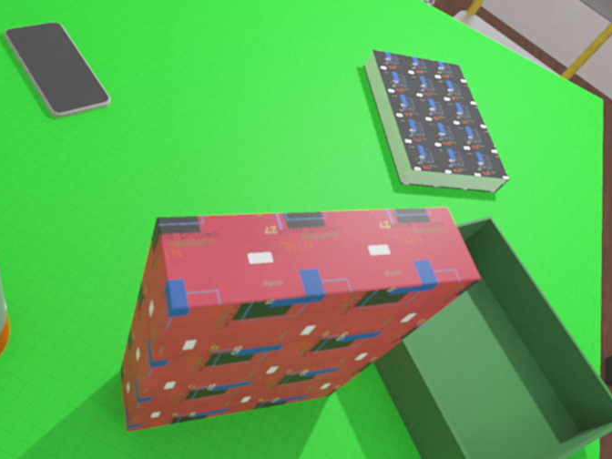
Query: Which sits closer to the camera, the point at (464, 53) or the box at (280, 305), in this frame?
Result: the box at (280, 305)
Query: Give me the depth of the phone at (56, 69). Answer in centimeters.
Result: about 67.8 centimeters
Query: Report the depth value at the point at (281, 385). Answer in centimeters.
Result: about 48.8 centimeters
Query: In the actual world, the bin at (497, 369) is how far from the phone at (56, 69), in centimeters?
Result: about 65.3 centimeters
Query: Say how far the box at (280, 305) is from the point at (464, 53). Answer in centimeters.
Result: about 86.8 centimeters
